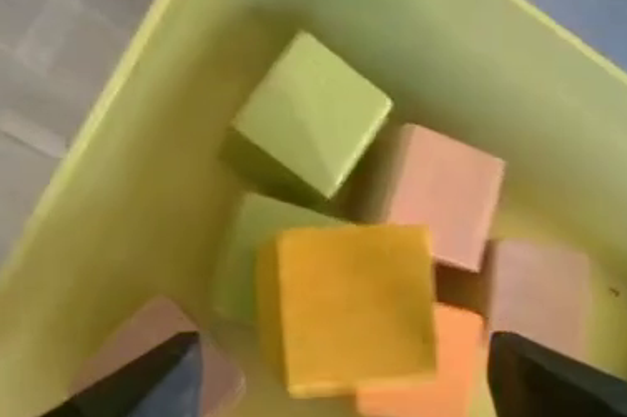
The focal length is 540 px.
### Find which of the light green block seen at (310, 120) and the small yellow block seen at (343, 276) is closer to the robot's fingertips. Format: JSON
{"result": "small yellow block"}

